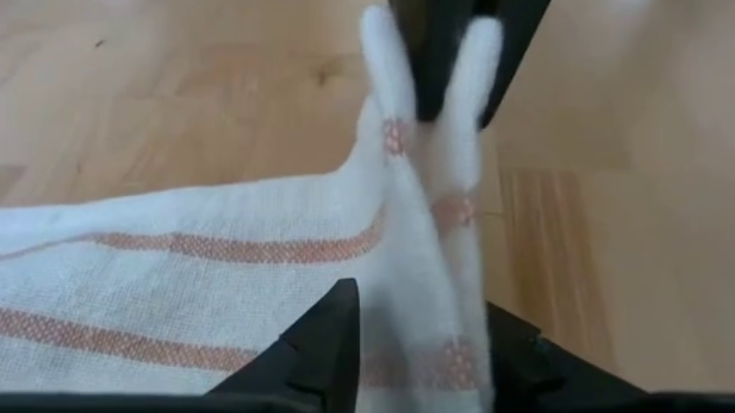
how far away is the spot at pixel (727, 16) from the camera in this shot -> The camera is 0.228 metres from the spot at pixel (727, 16).
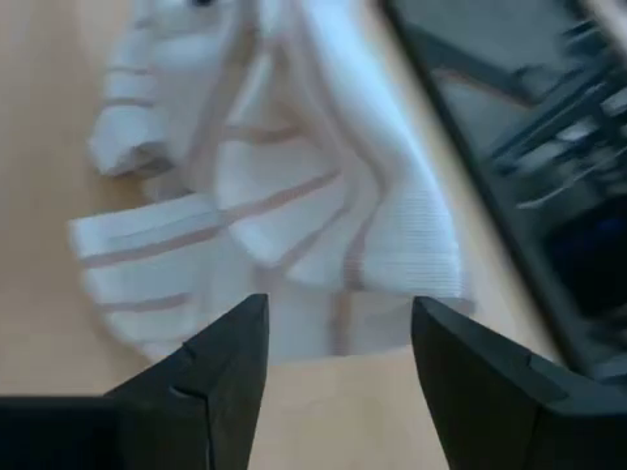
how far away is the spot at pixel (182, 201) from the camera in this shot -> The camera is 0.269 metres from the spot at pixel (182, 201).
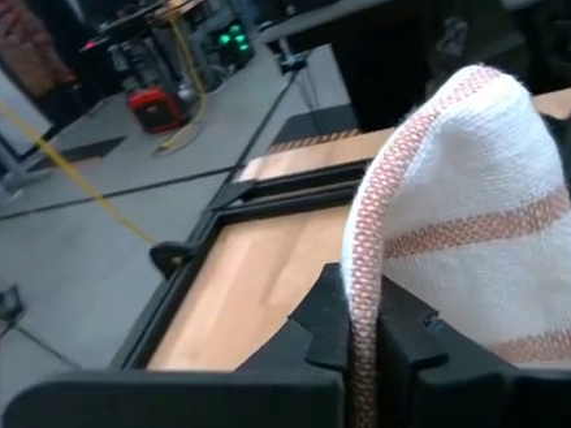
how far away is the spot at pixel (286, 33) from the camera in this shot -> The camera is 0.874 metres from the spot at pixel (286, 33).
